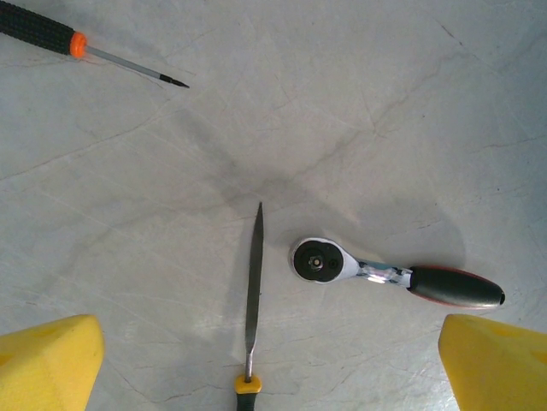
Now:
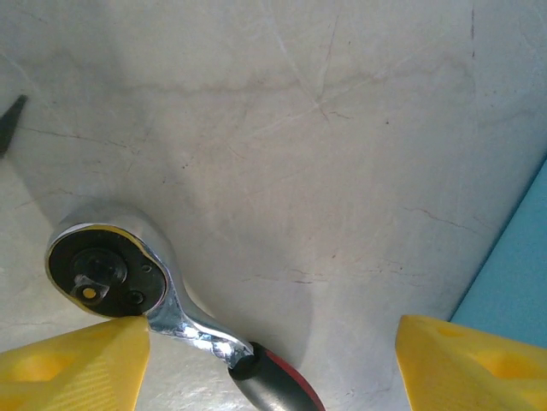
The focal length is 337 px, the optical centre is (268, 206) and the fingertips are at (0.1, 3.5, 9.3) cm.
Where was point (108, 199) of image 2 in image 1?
[303, 226]
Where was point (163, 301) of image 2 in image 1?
[345, 260]
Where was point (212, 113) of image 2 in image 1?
[327, 169]
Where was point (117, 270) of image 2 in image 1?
[318, 255]
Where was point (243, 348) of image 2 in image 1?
[406, 271]
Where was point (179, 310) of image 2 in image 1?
[356, 263]
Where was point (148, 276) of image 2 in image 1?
[332, 251]
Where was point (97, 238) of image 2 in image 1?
[307, 246]
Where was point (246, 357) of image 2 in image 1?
[411, 275]
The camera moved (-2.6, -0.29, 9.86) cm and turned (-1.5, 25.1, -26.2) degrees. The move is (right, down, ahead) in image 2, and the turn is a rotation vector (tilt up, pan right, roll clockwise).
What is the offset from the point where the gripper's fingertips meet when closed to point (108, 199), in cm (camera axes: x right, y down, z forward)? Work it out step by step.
Same point in image 1: (303, 226)
Lens distortion: small
Corrected for the turn = (303, 226) rotated by (1.5, -25.1, 26.2) degrees = (145, 197)
Parallax in x = 145 - 108 = 37 px
Pixels from centre = 145 - 268 = -123 px
Depth = (focal length * move right - pixels from centre * move ahead) / parallax = (337 * (-2.6) - (-123) * 9.86) / 37 = (-876.2 - (-1212.78)) / 37 = 336.58 / 37 = 9.1 cm
Right of the camera = (x - centre x) * depth / focal length = (108 - 268) * 9.1 / 337 = -4.3 cm
Down from the camera = (y - centre y) * depth / focal length = (199 - 206) * 9.1 / 337 = -0.2 cm
Offset = (right, down, depth) - fingertips = (-4.3, -0.2, 9.1) - (0.1, 3.5, 9.3) = (-4.4, -3.7, -0.2) cm
Between the fingers? no
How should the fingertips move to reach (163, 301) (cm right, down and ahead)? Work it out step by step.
Same point in image 1: (345, 260)
Lens distortion: small
Corrected for the turn = (345, 260) rotated by (1.5, -25.1, 26.2) degrees = (170, 247)
Parallax in y = 247 - 301 = -54 px
Pixels from centre = 247 - 206 = 41 px
Depth = (focal length * move down - pixels from centre * move ahead) / parallax = (337 * (-0.29) - 41 * 9.86) / (-54) = (-97.73 - 404.26) / (-54) = -501.99 / (-54) = 9.3 cm
Right of the camera = (x - centre x) * depth / focal length = (163 - 268) * 9.3 / 337 = -2.9 cm
Down from the camera = (y - centre y) * depth / focal length = (301 - 206) * 9.3 / 337 = 2.6 cm
Offset = (right, down, depth) - fingertips = (-2.9, 2.6, 9.3) - (0.1, 3.5, 9.3) = (-3.0, -0.9, 0.0) cm
Between the fingers? maybe
